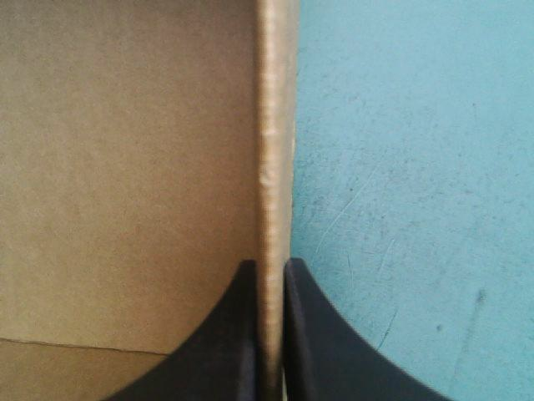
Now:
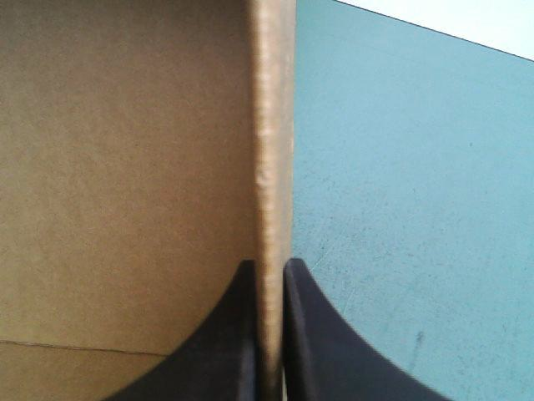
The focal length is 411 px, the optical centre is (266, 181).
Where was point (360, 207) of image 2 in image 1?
[400, 133]
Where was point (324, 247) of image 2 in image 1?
[352, 188]
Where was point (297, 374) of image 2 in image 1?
on the gripper
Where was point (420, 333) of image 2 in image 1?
[481, 292]
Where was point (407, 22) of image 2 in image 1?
out of view
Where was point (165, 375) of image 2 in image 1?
on the gripper
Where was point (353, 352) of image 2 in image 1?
on the gripper
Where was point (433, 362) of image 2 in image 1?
[498, 326]
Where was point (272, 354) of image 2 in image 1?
moved
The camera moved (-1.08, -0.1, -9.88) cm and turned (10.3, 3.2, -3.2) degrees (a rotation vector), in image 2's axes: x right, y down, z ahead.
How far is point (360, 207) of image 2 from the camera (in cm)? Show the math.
Same point in image 1: (400, 133)
Lens distortion: small
Without the rotation = (400, 133) rotated by (-10.3, -3.2, 3.2) degrees = (375, 214)
Disparity in x = 375 - 360 = 15 px
Pixels from centre = 375 - 266 = 109 px
Depth = (focal length × move right - pixels from centre × move ahead) / disparity = (411 × (-1.08) - 109 × (-9.88)) / 15 = (-443.88 - (-1076.92)) / 15 = 633.04 / 15 = 42.2 cm
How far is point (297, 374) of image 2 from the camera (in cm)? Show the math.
Same point in image 1: it moves with the camera, so can't triangulate
Estimated depth ≈ 7.3 cm
